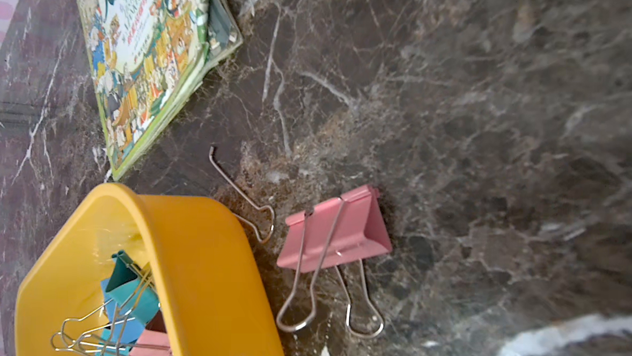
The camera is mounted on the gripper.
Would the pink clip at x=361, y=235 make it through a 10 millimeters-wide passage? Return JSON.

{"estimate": false}

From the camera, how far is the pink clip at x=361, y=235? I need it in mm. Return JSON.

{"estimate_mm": 141}

